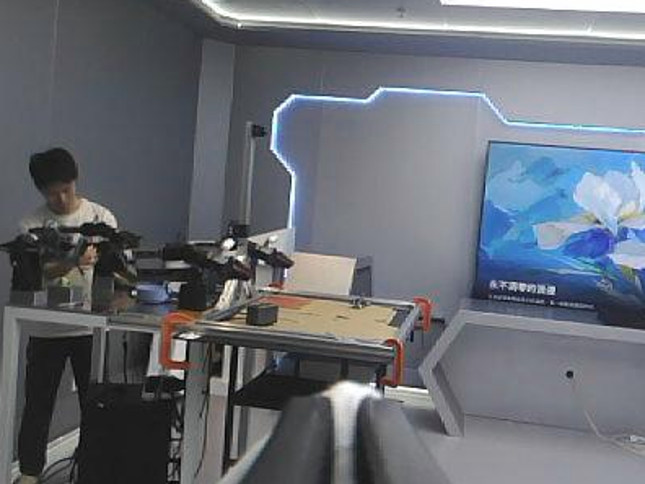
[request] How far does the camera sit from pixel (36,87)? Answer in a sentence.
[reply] I'd estimate 10.8 ft.
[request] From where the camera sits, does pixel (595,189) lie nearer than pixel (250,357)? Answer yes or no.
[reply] no
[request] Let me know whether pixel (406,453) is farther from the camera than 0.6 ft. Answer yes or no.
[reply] no
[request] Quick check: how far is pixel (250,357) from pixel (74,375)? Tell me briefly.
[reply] Around 2.5 ft, point to point.
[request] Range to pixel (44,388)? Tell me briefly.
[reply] Roughly 10.4 ft from the viewpoint.
